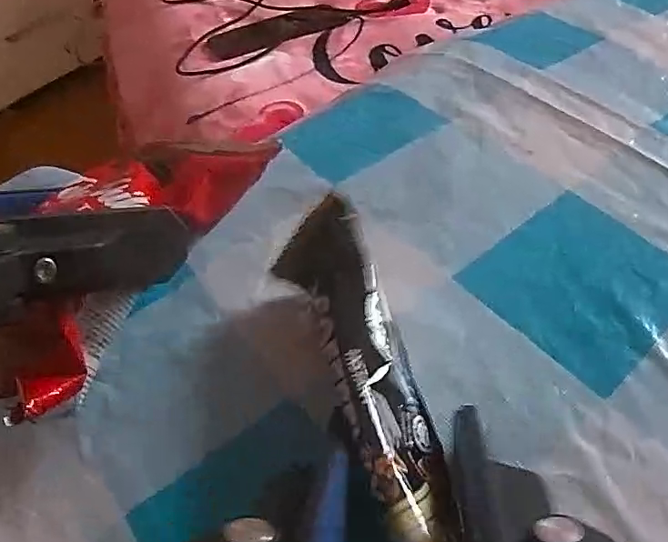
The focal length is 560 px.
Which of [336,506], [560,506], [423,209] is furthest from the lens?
[423,209]

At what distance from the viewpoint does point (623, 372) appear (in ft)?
0.420

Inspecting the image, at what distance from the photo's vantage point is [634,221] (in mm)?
160

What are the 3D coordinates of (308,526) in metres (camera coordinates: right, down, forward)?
(-0.005, 0.039, 0.079)

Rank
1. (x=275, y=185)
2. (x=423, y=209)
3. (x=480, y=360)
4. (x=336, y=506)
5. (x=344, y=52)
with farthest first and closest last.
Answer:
1. (x=344, y=52)
2. (x=275, y=185)
3. (x=423, y=209)
4. (x=480, y=360)
5. (x=336, y=506)

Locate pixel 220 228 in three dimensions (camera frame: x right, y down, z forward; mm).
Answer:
(-39, -14, 190)

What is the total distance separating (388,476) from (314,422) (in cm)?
3.9

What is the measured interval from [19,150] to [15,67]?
1.011 feet

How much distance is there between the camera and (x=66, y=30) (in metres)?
1.505

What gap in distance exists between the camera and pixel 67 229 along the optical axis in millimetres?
112

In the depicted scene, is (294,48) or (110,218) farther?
(294,48)

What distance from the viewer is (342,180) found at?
7.69 inches

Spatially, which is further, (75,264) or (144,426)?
(144,426)

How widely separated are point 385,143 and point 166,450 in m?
0.132

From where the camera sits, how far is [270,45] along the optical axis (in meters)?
0.497

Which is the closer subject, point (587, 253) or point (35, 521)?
point (35, 521)

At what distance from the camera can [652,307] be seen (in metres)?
0.138

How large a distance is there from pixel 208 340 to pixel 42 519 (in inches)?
2.86

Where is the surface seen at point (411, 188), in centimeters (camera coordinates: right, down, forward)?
(2.6, -2.8, 18.6)

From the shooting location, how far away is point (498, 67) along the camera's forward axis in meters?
0.230

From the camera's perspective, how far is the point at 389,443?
10.4cm

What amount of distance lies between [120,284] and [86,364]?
0.071 feet

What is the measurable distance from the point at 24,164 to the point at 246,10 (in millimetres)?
1113
